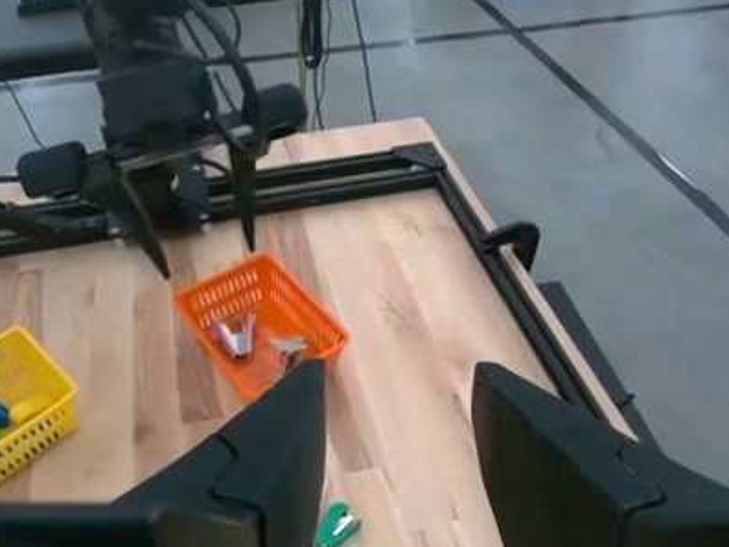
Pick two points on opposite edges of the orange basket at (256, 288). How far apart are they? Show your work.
Actual size ≈ 11.6 cm
Opposite edges: (215, 359), (305, 291)
Size in pixels = sqrt((305 - 215)^2 + (359 - 291)^2) = 113 px
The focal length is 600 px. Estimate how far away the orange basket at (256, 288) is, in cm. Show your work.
Distance from the camera = focal length * actual size / size in pixels = 600 * 11.6 / 113 = 61.6 cm
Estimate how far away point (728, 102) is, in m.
2.723
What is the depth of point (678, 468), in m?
0.064
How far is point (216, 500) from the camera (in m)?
0.060
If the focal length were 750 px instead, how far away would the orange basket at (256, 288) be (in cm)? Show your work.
Distance from the camera = focal length * actual size / size in pixels = 750 * 11.6 / 113 = 77.0 cm
